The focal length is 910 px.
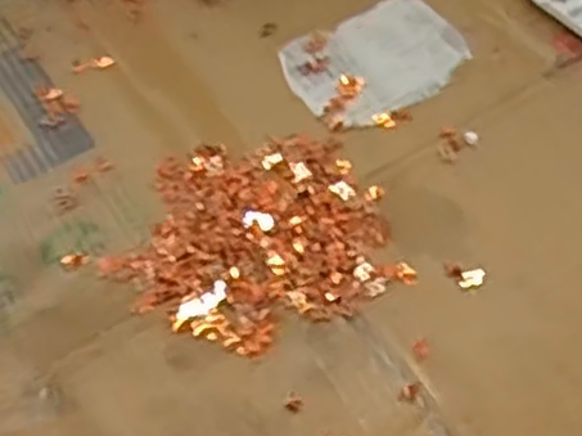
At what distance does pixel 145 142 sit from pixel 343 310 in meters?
0.16

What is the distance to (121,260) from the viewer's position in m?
0.50

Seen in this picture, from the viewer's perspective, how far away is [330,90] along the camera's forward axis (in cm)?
56.3

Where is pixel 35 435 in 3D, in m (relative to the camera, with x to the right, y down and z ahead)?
(-0.124, 0.105, 0.450)

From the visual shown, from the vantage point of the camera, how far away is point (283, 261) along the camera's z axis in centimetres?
49.3

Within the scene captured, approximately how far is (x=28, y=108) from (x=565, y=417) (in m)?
0.35

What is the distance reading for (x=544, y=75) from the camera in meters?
0.57

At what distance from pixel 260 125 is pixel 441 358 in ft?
0.58

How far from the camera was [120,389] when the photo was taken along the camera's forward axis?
46.3 centimetres

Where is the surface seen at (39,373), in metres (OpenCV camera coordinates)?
(-0.126, 0.078, 0.465)

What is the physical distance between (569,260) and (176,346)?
0.22m

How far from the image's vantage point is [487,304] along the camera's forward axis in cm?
48.5

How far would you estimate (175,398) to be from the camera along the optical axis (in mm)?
460

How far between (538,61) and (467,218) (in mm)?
132

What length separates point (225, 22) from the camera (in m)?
0.59

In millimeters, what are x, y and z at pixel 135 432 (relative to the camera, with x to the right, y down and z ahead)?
(-76, 105, 452)

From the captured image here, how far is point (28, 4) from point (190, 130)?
0.15m

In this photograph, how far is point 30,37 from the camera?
58.6cm
